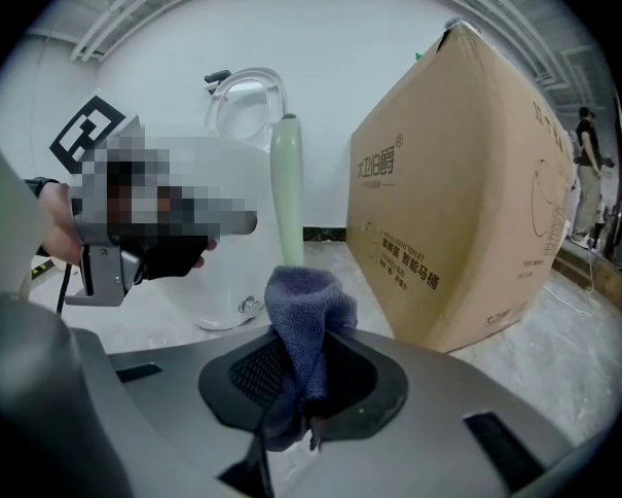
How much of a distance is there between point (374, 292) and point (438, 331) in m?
0.271

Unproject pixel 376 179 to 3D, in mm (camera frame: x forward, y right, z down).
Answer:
(454, 213, -223)

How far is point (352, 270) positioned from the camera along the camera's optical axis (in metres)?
0.660

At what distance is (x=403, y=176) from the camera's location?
30.9cm

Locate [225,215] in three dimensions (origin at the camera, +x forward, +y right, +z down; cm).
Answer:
(11.5, -6.9, -2.7)

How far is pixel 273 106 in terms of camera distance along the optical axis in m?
0.478

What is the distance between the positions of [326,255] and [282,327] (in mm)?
731

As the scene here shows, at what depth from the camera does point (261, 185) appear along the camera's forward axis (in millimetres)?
318

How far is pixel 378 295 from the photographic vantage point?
0.462m

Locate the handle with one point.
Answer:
(287, 187)

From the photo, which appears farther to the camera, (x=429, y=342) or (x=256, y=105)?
(x=256, y=105)

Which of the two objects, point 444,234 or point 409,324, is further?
point 409,324

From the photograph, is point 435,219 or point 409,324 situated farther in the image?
point 409,324

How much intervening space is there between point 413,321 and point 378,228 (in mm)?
284

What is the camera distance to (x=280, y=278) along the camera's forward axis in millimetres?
99

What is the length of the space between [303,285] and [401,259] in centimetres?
32.9

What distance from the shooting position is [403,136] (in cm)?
28.0

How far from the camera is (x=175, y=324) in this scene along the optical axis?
32.8cm
